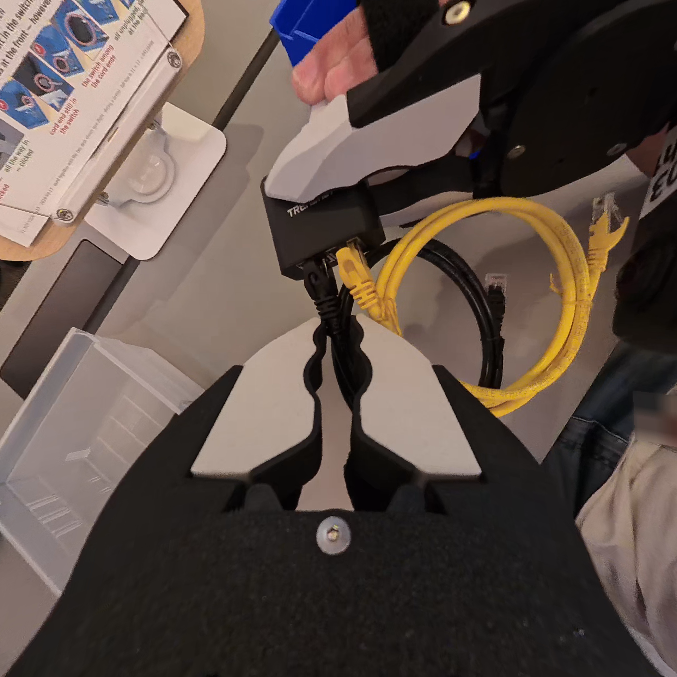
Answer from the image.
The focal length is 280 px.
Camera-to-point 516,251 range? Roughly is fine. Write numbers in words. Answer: thirty-three centimetres
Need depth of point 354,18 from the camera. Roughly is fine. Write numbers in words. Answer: ten centimetres
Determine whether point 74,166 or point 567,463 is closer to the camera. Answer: point 74,166
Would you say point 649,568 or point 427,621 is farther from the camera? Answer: point 649,568
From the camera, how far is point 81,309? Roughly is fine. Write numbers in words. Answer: forty-three centimetres
